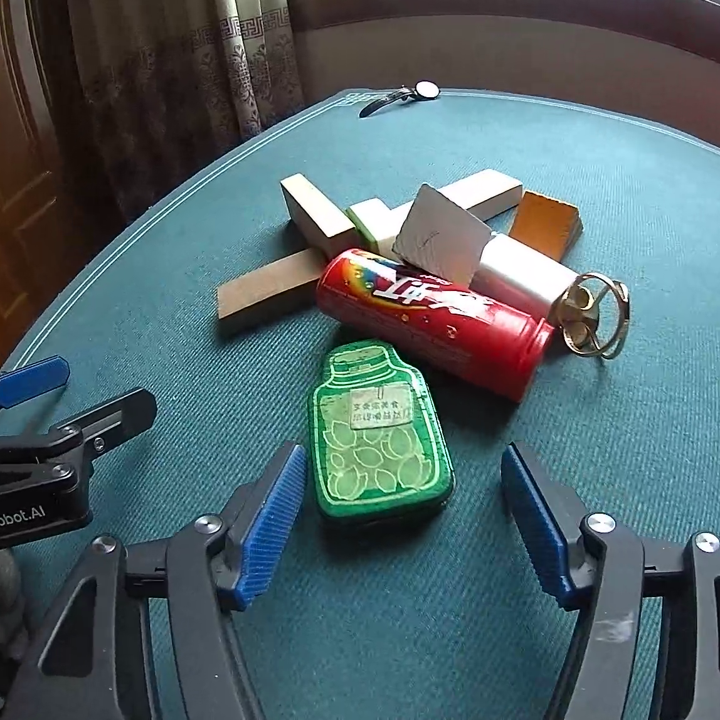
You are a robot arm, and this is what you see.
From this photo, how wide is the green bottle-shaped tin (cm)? I'd say 4.2 cm.
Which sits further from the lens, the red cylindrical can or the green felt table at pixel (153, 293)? The green felt table is further away.
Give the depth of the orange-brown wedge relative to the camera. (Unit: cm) It's roughly 18.1 cm from the lens.
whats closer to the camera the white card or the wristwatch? The white card is closest.
